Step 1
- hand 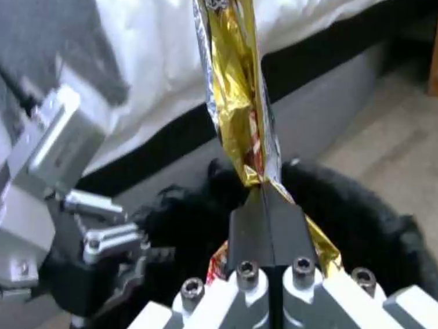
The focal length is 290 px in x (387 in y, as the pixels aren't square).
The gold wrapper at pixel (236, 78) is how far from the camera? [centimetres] The camera is 12.9cm from the gold wrapper at pixel (236, 78).
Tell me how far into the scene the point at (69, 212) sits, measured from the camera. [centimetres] I'd say 21.3cm.
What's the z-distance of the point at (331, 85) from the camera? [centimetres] It's roughly 83.3cm from the lens.
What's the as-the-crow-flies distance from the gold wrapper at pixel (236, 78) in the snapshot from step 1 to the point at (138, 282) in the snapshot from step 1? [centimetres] The distance is about 14.5cm.
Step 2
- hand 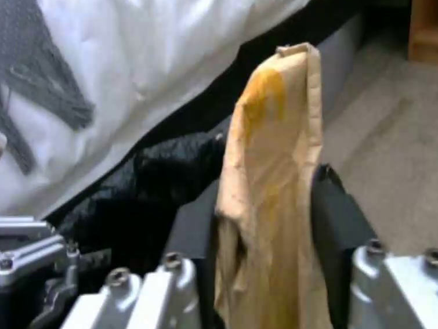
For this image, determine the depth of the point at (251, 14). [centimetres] I'd say 55.9cm.
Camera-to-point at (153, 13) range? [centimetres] Depth: 46.1cm.
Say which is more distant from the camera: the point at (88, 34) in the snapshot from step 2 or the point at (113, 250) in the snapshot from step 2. I think the point at (88, 34) in the snapshot from step 2.
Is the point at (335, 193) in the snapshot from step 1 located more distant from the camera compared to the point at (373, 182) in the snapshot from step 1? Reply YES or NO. NO
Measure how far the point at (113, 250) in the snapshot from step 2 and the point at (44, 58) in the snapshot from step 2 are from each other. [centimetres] ~26.1cm
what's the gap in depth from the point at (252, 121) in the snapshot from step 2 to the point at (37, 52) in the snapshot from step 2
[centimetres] 28.0cm farther.
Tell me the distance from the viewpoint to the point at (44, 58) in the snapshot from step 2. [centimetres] 39.9cm, roughly.
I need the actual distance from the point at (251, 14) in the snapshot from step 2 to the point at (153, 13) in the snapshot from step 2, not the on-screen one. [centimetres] Approximately 19.8cm.
